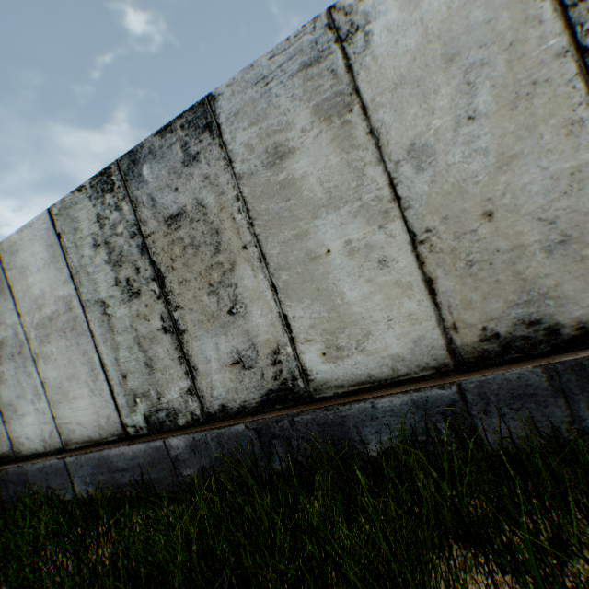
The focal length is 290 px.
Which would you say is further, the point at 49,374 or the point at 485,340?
the point at 49,374

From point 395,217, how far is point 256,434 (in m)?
2.34

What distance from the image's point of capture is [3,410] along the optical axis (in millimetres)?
4383

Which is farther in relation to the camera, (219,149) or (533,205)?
(219,149)

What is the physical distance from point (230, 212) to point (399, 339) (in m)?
1.86

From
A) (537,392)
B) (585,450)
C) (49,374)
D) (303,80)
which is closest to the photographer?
(585,450)

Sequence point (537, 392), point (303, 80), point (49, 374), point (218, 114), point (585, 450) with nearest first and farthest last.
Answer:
point (585, 450)
point (537, 392)
point (303, 80)
point (218, 114)
point (49, 374)

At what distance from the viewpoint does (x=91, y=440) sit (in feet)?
12.4

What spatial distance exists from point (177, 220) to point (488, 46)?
110 inches

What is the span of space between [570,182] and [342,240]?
149 cm

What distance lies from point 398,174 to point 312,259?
3.02 ft

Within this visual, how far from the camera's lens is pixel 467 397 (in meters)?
2.19

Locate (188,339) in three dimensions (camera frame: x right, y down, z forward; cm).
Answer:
(-111, 46, 306)

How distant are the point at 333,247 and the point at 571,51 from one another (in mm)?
1882

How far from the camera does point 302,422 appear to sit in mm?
2676

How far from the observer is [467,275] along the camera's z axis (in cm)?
214

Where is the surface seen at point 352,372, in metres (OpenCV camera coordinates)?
(0.49, 0.66, 2.51)

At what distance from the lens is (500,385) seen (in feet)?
6.91

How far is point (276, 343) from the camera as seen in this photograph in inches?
107

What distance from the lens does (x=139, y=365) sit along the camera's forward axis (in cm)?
334

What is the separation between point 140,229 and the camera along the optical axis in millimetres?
3125

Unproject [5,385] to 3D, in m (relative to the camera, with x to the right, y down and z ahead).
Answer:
(-4.22, 1.32, 4.29)
